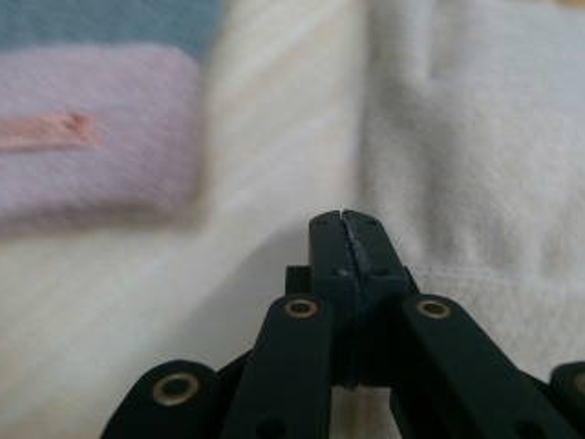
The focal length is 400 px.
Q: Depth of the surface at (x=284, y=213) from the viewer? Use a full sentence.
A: From where the picture was taken, the surface at (x=284, y=213) is about 12.0 centimeters away.
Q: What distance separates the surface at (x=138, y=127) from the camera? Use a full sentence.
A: The z-distance from the camera to the surface at (x=138, y=127) is 10.8 centimeters.
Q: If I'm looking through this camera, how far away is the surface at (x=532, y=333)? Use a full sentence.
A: The distance from the camera to the surface at (x=532, y=333) is 10.8 centimeters.
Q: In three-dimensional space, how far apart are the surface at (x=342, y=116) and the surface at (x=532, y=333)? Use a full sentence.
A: The direct distance between the surface at (x=342, y=116) and the surface at (x=532, y=333) works out to 8.6 centimeters.
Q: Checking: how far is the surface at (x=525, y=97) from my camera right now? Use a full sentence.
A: The camera is separated from the surface at (x=525, y=97) by 12.9 centimeters.
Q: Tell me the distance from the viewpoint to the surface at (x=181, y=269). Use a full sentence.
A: The camera sees the surface at (x=181, y=269) at a depth of 11.6 centimeters.
